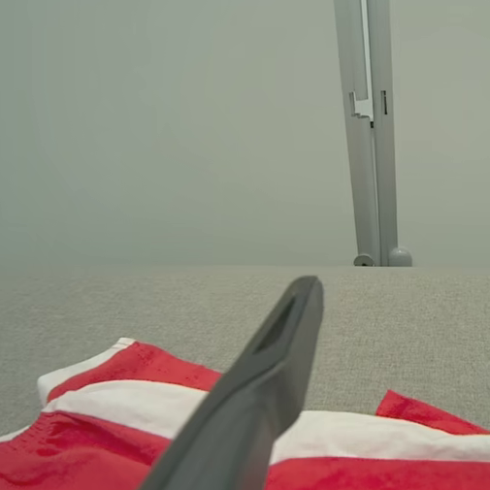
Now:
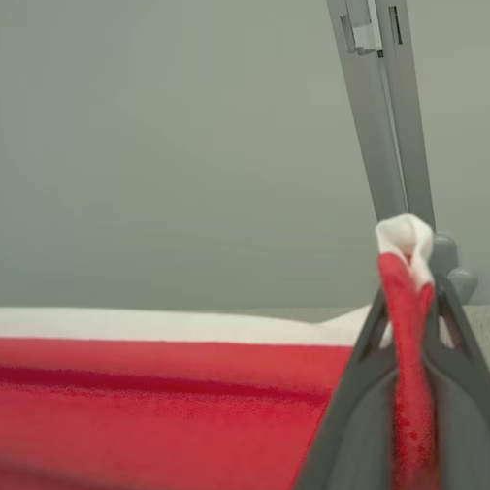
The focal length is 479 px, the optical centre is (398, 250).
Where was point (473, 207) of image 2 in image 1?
[426, 228]
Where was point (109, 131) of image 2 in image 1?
[162, 151]
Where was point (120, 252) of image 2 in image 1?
[145, 247]
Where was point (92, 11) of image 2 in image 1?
[172, 66]
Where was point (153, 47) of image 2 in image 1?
[213, 95]
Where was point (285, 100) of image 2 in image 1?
[302, 141]
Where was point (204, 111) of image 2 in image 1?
[240, 143]
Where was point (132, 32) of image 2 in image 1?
[199, 84]
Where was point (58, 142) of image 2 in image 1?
[118, 155]
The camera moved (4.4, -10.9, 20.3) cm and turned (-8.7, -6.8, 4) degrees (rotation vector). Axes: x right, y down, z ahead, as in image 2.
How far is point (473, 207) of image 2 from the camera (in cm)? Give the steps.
Same point in image 1: (426, 228)
Lens distortion: small
Without the rotation = (426, 228) rotated by (8.7, 6.8, -4) degrees = (481, 149)
Shift in y = 149 - 207 = -58 px
Pixels from centre = 149 - 250 = -101 px
Depth = (focal length * move down - pixels from centre * move ahead) / shift = (479 * (-10.9) - (-101) * 20.3) / (-58) = (-5221.1 - (-2050.3)) / (-58) = -3170.8 / (-58) = 54.7 cm
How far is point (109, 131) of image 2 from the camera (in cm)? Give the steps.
Same point in image 1: (162, 151)
Lens distortion: small
Without the rotation = (162, 151) rotated by (8.7, 6.8, -4) degrees = (213, 94)
Shift in x = 213 - 109 = 104 px
Pixels from centre = 213 - 398 = -185 px
Depth = (focal length * move right - pixels from centre * move ahead) / shift = (479 * 4.4 - (-185) * 20.3) / 104 = (2107.6 - (-3755.5)) / 104 = 5863.1 / 104 = 56.4 cm
